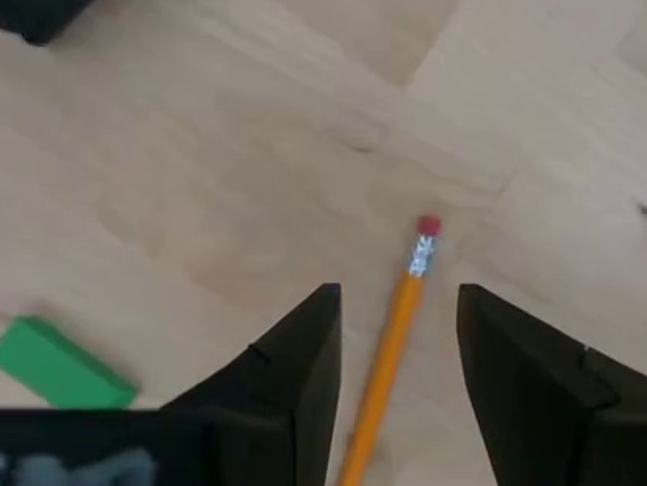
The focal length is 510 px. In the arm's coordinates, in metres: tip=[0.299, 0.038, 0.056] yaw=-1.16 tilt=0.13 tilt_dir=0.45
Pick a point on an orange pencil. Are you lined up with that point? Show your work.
Orange pencil: pixel (428, 228)
Where the gripper would land: (381, 226)
Gap right in the image: about 0.015 m
Gap up in the image: about 0.000 m
Image right, in the arm's axes = (cos(yaw), sin(yaw)) = (cos(-1.16), sin(-1.16)) = (0.399, -0.917)
Image up, in the arm's axes = (-sin(yaw), cos(yaw)) = (0.917, 0.399)
Move = gap right * image right + gap up * image up = 0.015 * (0.399, -0.917) + 0.000 * (0.917, 0.399) = (0.006, -0.014) m
New position = tip + move = (0.299, 0.038) + (0.006, -0.014) = (0.305, 0.024) m
Distance to move = sqrt(0.006^2 + (-0.014)^2) = 0.015 m
Lined up (within 0.02 m)? 0.015 < 0.02, so yes
